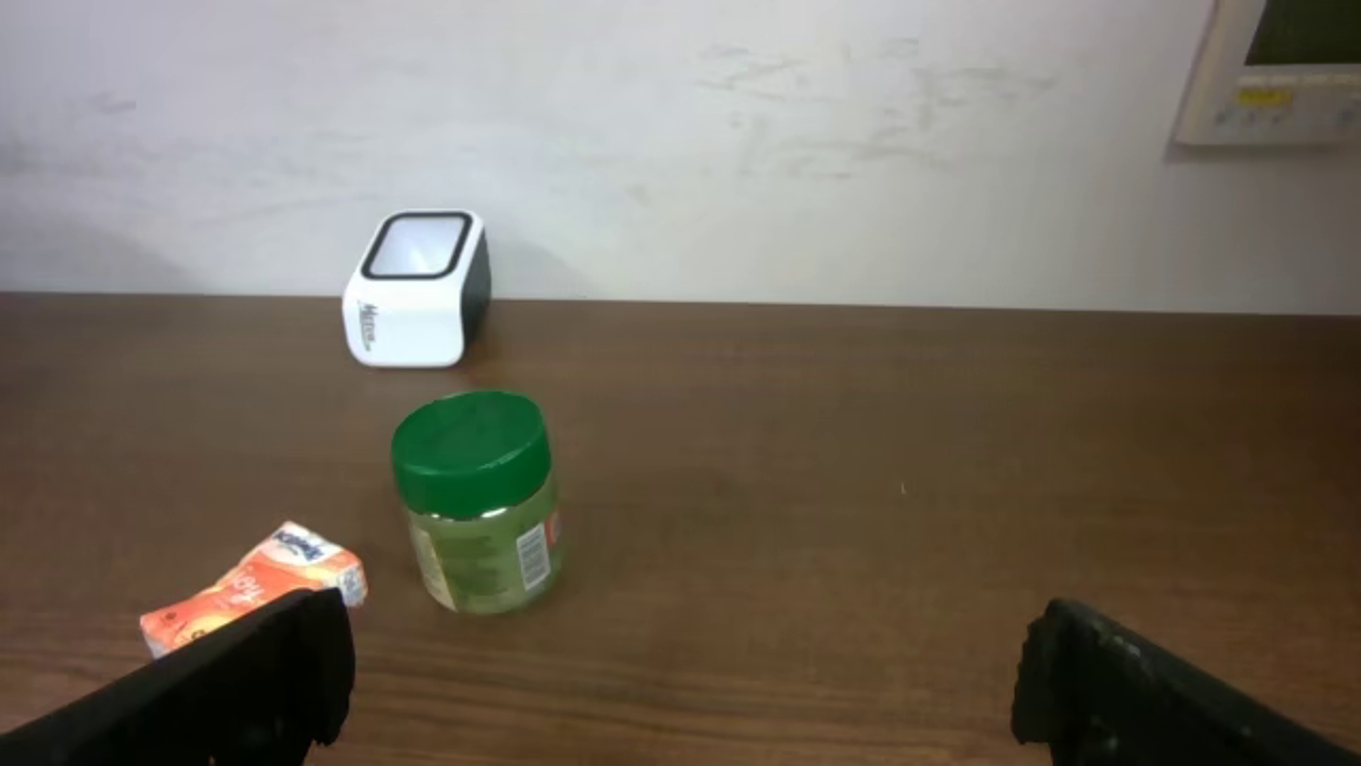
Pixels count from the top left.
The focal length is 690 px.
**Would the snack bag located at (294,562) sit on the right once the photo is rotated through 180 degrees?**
Yes

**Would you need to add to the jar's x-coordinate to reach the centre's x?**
Yes

